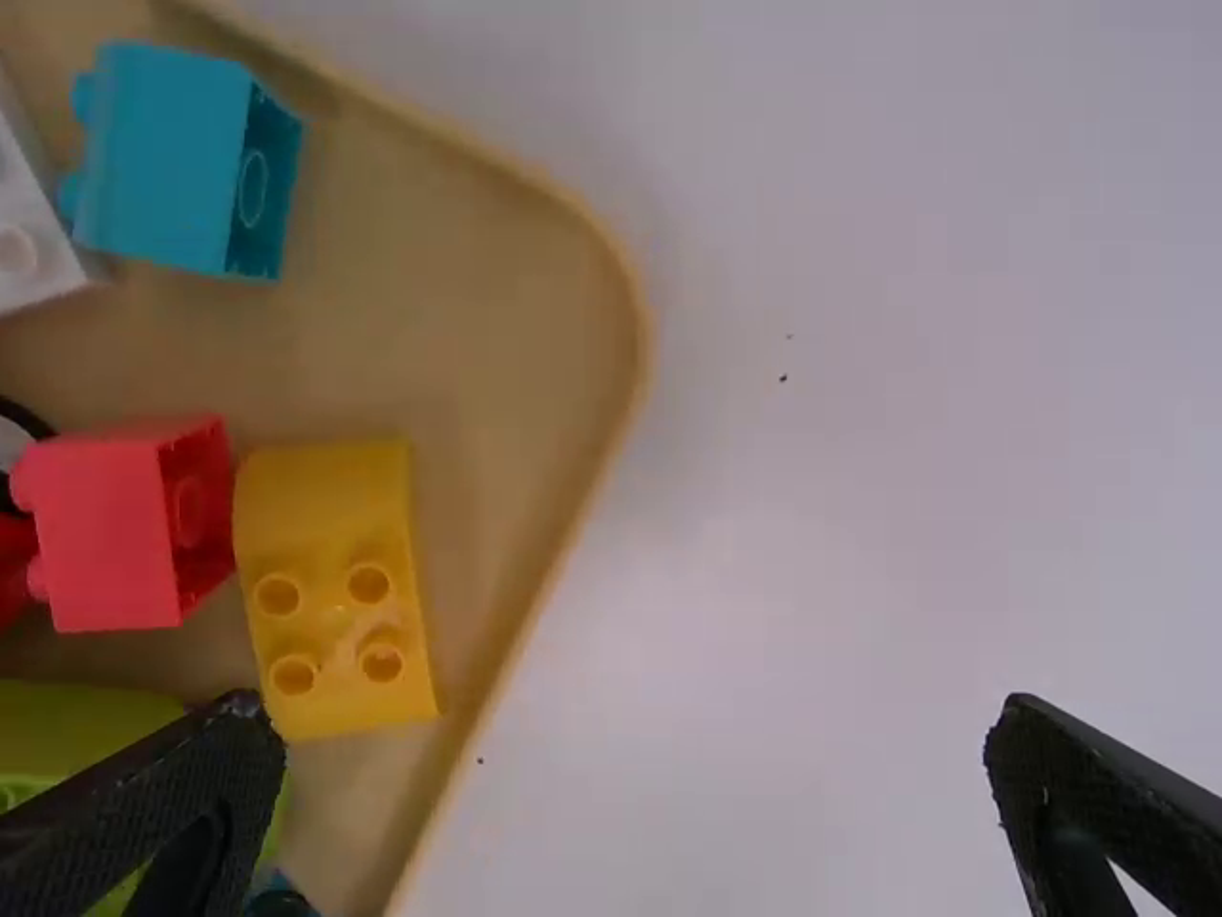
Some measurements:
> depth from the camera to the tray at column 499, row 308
6.1 inches
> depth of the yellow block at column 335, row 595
5.5 inches
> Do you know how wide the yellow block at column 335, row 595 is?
1.2 inches
